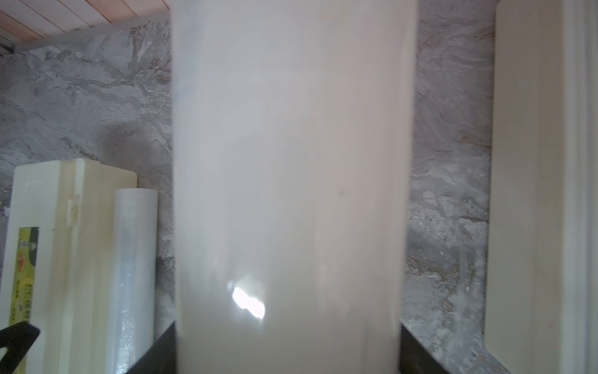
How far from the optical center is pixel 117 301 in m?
0.25

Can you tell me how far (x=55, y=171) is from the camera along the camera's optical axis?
0.24 meters

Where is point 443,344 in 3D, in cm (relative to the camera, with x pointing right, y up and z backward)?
(16.0, -15.2, -21.2)

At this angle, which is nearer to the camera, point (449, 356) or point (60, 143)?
point (449, 356)

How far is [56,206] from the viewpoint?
0.765ft

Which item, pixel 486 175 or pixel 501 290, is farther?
pixel 486 175

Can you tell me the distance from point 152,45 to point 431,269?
19.80 inches

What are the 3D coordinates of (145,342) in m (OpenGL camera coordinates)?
(-0.178, -0.186, -0.264)

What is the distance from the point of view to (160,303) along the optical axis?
0.29m

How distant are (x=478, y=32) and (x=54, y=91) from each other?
67.7 cm

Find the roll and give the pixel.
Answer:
[291, 162]

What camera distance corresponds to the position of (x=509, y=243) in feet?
0.61

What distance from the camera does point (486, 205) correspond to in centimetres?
21.8

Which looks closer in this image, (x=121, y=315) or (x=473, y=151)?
(x=473, y=151)

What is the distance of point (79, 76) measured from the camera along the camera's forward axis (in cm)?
38.3

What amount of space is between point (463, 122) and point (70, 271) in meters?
0.45

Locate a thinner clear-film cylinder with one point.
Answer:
(133, 258)

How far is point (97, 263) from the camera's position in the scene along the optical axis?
0.783 ft

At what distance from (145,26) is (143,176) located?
24.8cm
